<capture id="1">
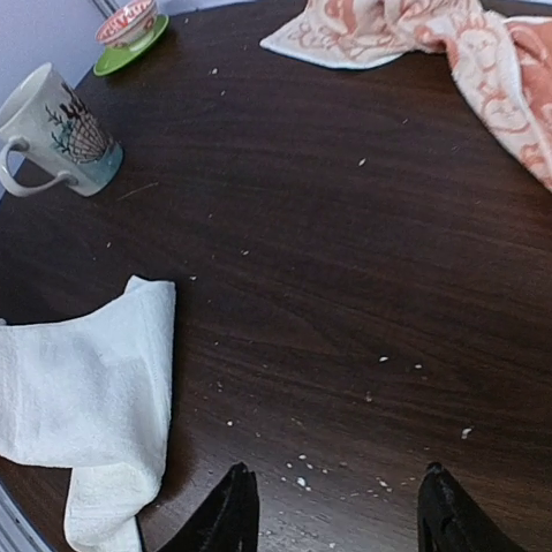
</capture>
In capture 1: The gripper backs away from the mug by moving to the right.
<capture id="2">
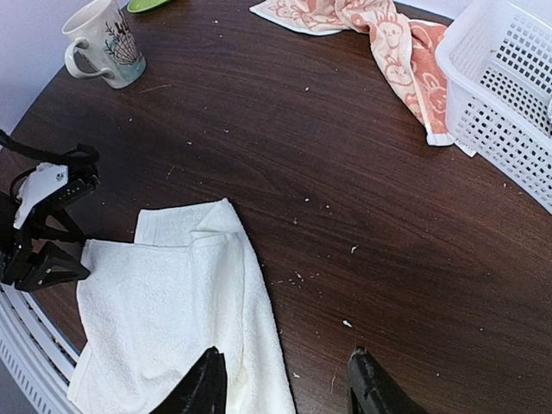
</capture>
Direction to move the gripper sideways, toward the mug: left.
